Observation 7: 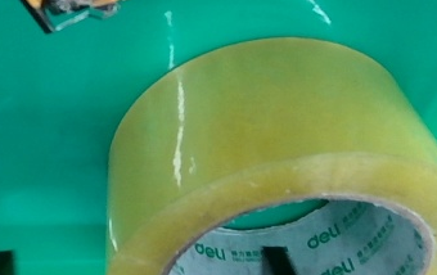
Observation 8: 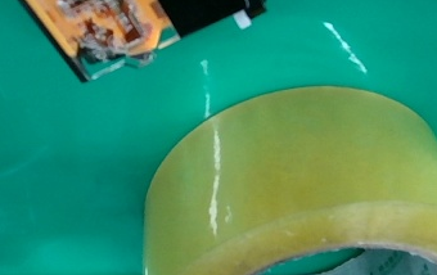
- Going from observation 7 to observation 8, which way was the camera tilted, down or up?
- Up
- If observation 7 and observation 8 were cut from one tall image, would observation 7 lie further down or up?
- Down
